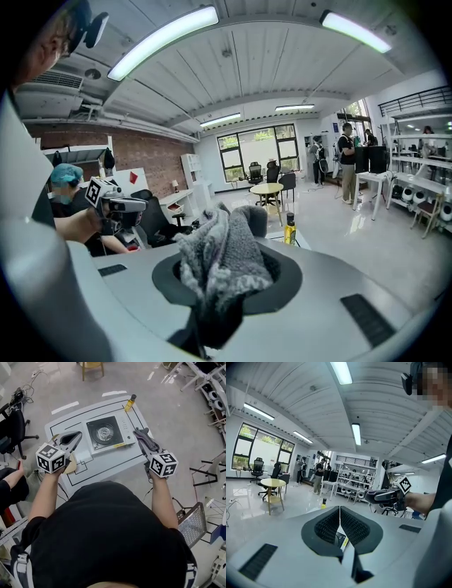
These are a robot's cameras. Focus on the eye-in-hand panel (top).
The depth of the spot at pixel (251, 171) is 447 centimetres.
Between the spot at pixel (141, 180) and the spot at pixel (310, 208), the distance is 357 centimetres.
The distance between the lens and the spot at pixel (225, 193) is 481 centimetres.
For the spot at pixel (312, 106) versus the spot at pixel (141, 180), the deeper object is the spot at pixel (312, 106).
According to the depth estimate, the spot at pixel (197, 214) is 315 centimetres from the camera.
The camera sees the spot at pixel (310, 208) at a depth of 215 centimetres.
